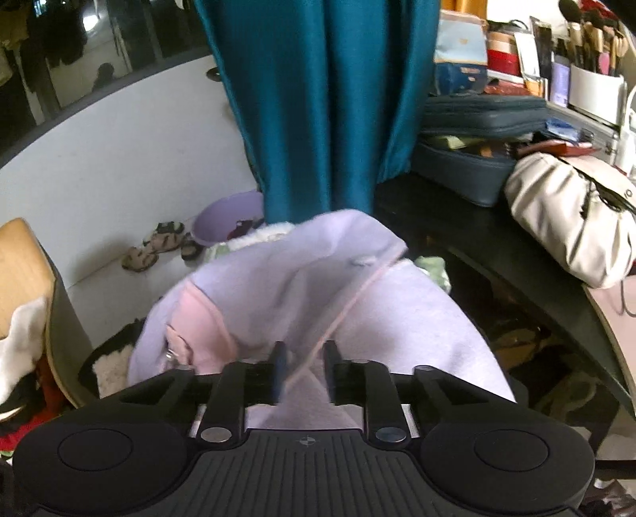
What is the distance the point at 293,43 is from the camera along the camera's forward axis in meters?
0.26

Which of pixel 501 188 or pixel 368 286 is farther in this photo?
pixel 501 188

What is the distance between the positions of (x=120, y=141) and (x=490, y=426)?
1715 mm

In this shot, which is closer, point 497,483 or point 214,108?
point 497,483

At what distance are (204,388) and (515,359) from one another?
2.440ft

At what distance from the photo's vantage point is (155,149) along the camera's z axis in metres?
1.35

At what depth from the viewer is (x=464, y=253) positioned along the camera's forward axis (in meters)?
0.34

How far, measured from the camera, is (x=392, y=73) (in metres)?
0.31

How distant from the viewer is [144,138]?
1.27 metres

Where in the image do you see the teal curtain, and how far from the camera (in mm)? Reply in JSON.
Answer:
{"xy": [318, 100], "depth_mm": 317}

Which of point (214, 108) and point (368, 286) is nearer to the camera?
point (368, 286)

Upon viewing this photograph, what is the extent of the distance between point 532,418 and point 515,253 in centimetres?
33.8

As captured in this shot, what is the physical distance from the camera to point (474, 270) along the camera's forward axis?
1.204 ft

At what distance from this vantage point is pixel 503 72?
37.8 centimetres

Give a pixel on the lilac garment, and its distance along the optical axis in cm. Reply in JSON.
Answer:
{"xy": [318, 302], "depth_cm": 23.4}

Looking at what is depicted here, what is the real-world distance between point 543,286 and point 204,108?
1639 millimetres

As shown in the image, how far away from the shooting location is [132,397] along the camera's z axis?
69 millimetres

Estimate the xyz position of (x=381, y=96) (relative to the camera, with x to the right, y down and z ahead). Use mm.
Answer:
(88, -235, 327)

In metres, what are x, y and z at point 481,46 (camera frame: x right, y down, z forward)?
(0.305, -0.423, 0.357)
